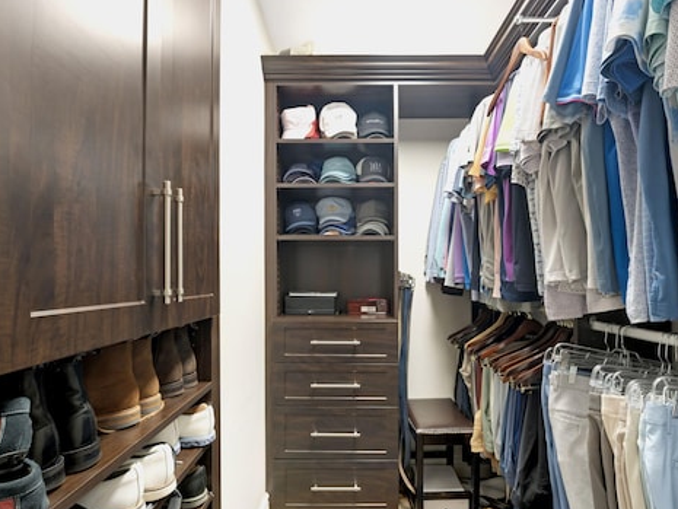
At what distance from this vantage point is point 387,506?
214cm

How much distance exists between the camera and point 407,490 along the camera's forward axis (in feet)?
7.69

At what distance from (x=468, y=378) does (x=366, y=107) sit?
57.2 inches

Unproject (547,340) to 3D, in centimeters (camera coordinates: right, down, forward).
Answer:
(79, 33, 184)

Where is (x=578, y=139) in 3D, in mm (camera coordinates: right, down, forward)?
(554, -265, 1138)

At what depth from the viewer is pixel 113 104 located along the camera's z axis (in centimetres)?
75

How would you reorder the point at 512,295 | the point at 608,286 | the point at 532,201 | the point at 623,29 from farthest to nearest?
the point at 512,295 > the point at 532,201 > the point at 608,286 > the point at 623,29

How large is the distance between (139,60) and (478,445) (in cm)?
180

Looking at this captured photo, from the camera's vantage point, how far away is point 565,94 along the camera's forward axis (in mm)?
1063

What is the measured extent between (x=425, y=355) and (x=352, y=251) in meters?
0.71

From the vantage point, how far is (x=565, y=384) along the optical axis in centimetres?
130

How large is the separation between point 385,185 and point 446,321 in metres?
0.90

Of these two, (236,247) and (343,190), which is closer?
(236,247)

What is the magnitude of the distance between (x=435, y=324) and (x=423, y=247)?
1.44 ft

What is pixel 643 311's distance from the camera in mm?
904

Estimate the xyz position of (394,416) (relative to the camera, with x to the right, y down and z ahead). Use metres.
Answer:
(0.25, 0.73, 2.17)

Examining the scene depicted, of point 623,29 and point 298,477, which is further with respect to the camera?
point 298,477

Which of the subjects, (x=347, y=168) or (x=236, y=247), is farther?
(x=347, y=168)

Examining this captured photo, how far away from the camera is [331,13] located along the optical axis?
6.93ft

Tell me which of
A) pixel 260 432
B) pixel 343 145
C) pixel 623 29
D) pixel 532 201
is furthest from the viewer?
pixel 343 145

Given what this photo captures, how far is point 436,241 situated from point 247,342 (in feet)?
3.49

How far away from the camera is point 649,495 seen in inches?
35.2

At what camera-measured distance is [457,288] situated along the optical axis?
2.34 meters
